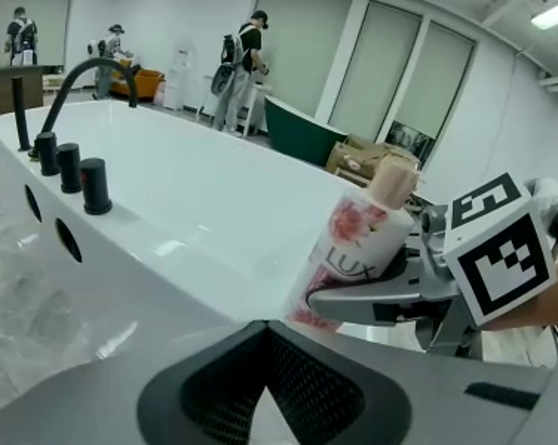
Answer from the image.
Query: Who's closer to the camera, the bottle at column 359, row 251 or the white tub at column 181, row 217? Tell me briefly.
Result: The bottle, I think.
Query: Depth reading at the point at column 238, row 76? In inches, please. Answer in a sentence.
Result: It's about 105.5 inches away.
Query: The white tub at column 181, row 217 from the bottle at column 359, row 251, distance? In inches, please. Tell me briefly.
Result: About 41.0 inches, straight-line.
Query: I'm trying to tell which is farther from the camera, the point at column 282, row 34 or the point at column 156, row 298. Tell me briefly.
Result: The point at column 282, row 34, by depth.
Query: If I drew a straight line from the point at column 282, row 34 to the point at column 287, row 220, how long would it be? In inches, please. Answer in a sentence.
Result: I get 138.5 inches.
